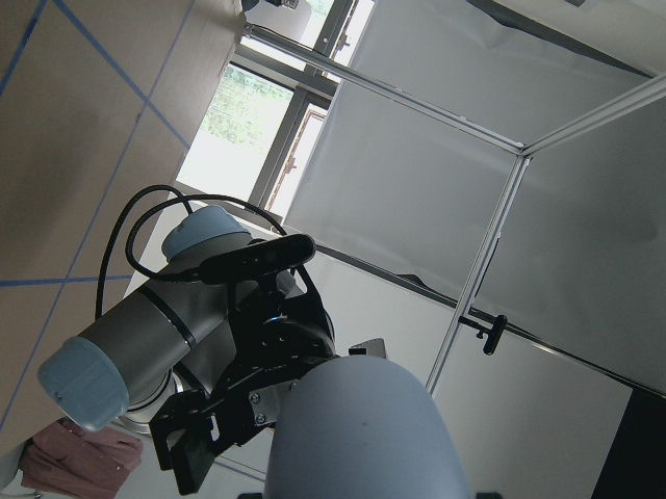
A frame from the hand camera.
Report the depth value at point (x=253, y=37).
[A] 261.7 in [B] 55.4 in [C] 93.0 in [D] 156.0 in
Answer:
B
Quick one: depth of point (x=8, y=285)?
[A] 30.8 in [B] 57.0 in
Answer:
A
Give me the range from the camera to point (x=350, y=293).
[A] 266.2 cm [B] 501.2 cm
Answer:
A
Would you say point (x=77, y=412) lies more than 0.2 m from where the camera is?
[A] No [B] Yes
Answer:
B
